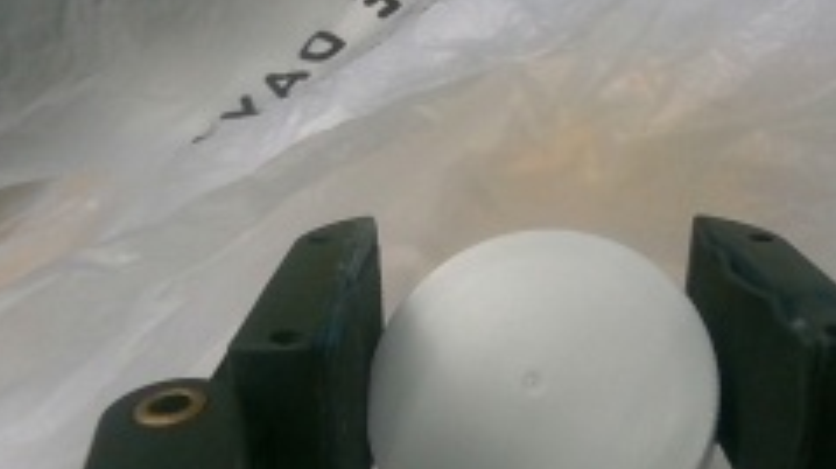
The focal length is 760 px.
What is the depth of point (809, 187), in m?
0.187
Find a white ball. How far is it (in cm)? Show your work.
Position in the image: (547, 425)
Edges: (380, 350), (708, 459)
Size in pixels = sqrt((708 - 380)**2 + (459 - 350)**2) = 346 px
Real size ~ 4.3 cm
Distance = focal length * real size / size in pixels = 760 * 4.3 / 346 = 9.4 cm
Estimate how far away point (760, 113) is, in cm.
20.9
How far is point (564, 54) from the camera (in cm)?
24.3
